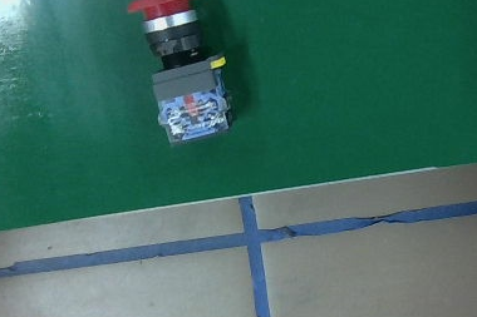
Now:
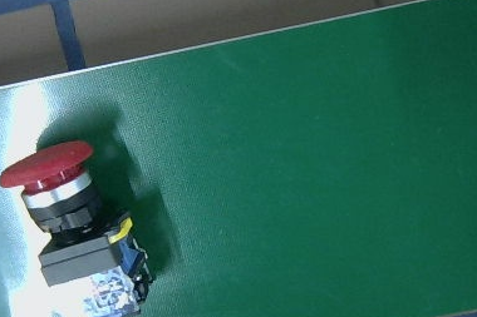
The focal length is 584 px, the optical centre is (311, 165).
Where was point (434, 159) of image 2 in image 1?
out of view
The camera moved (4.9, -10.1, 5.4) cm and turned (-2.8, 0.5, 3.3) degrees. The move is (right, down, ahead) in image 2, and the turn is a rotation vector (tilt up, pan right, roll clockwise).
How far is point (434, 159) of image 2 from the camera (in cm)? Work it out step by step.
In image 1: out of view, so can't triangulate
Depth ≈ 26.9 cm
